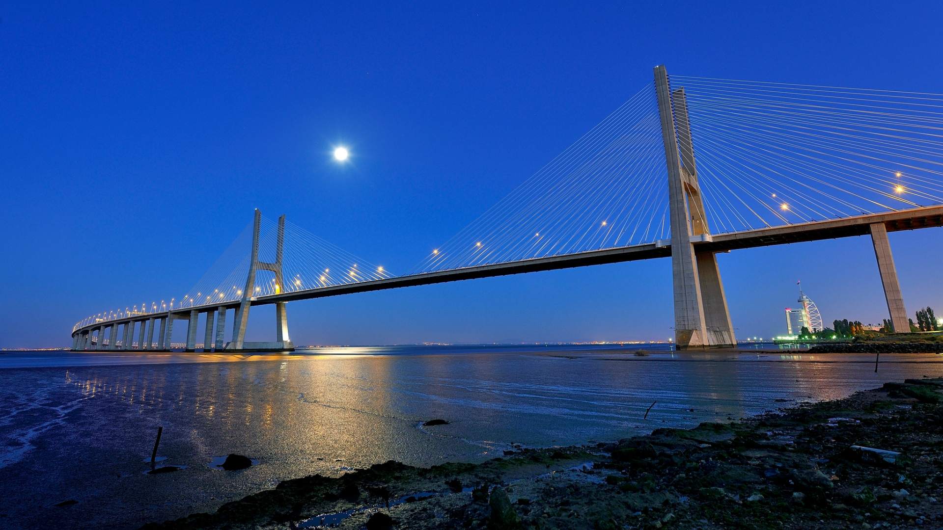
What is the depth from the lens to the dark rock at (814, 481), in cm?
355.1
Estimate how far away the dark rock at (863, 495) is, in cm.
309.8
